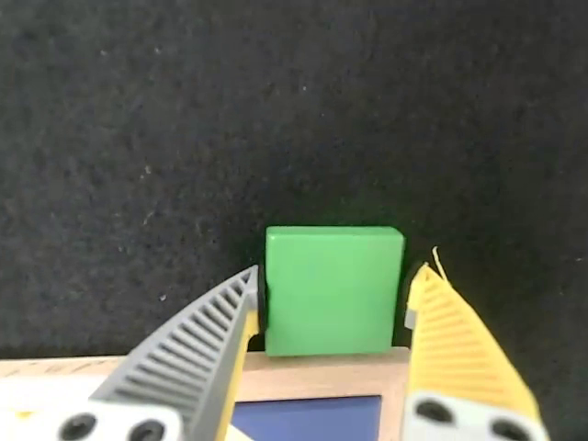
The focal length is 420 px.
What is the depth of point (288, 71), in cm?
10.0
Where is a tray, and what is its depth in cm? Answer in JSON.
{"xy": [317, 376], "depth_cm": 12.5}
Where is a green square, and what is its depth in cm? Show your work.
Position in the image: (333, 302)
Endpoints: (333, 226), (333, 355)
Apparent size = 355 - 226 = 129 px
True size ~ 3.9 cm
Distance from the camera = focal length * true size / apparent size = 420 * 3.9 / 129 = 12.7 cm
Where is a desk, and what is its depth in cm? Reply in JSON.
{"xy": [137, 111], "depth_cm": 10.3}
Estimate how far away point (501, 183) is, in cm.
11.3
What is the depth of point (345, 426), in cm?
13.1
